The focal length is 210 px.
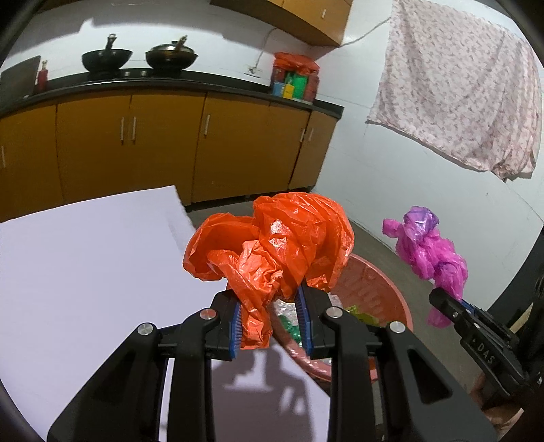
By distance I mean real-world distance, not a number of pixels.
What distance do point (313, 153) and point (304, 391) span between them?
5.380 ft

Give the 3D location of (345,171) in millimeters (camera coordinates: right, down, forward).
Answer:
(610, -400, 1618)

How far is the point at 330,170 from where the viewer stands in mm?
1723

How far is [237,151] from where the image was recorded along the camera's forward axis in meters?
1.175

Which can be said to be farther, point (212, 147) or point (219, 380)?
point (212, 147)

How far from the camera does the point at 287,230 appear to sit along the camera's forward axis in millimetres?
100

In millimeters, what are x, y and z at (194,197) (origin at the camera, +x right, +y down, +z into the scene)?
(-450, -130, 1158)

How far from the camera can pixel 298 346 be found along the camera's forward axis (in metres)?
0.211

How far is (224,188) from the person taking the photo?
4.157ft

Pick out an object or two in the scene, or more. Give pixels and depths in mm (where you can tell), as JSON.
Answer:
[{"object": "white table", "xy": [85, 258]}, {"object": "crumpled orange bag", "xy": [272, 252], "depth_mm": 94}]

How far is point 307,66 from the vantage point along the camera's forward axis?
1.401 m

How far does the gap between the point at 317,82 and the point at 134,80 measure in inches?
59.50

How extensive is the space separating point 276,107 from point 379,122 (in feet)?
2.558

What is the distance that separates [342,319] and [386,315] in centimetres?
35.8

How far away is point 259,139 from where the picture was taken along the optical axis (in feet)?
3.986

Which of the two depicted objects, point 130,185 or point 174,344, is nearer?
point 174,344

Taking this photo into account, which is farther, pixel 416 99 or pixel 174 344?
pixel 416 99

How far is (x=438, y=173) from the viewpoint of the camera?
1.053m
